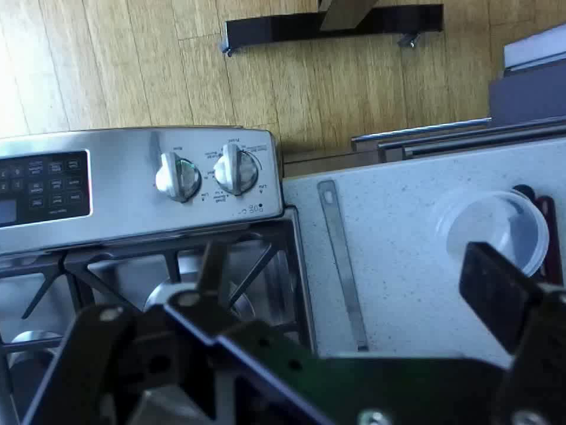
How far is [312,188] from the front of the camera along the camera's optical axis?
0.534 metres

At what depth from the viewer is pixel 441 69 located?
1398 mm

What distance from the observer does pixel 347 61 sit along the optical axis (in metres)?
1.383

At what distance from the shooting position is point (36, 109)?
4.636 feet

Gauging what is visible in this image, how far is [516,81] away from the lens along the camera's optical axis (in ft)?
4.119

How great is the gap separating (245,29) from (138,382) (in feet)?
4.323

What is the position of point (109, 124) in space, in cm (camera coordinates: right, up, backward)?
(-58.3, 29.5, -143.2)

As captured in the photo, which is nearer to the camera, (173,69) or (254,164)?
(254,164)

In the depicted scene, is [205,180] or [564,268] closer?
[205,180]

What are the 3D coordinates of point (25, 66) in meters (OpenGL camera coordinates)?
(-0.847, 0.477, -1.383)

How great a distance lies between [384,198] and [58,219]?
0.399m

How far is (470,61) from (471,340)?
43.37 inches

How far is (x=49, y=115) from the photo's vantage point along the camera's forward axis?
4.653 ft

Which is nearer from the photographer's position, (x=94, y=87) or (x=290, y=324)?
(x=290, y=324)

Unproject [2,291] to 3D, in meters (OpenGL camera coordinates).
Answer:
(-0.352, -0.099, -0.527)

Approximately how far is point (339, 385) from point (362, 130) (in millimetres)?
1404

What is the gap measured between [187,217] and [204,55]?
1.021 m

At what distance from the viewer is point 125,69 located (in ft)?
4.560

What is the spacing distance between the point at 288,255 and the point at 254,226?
0.173 ft

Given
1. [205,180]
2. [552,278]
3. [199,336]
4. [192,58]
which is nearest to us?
[199,336]

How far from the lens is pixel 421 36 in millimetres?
1375

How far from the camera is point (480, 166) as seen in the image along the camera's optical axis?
530mm

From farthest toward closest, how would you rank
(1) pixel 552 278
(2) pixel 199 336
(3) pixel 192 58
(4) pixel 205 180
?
(3) pixel 192 58, (1) pixel 552 278, (4) pixel 205 180, (2) pixel 199 336
